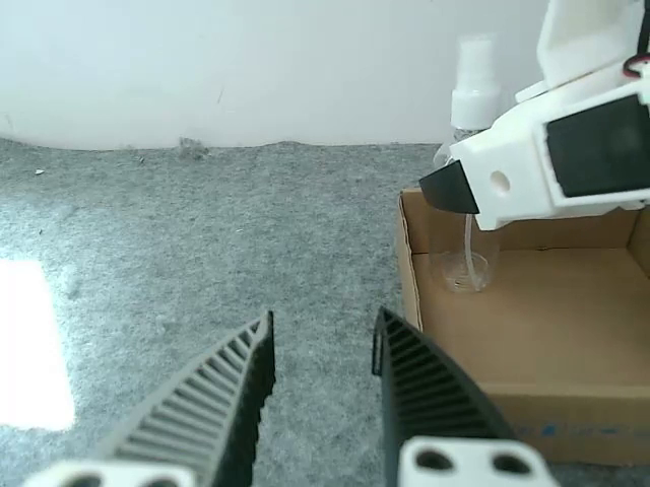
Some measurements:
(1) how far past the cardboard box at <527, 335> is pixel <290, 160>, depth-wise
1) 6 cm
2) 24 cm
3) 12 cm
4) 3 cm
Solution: 2
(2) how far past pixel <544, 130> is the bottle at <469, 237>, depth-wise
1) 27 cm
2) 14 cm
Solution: 2
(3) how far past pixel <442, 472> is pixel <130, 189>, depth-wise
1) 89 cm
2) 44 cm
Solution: 2
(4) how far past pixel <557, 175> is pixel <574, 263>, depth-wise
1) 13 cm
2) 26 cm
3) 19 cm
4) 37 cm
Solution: 3
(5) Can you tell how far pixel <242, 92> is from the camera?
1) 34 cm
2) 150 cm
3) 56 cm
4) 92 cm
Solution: 3
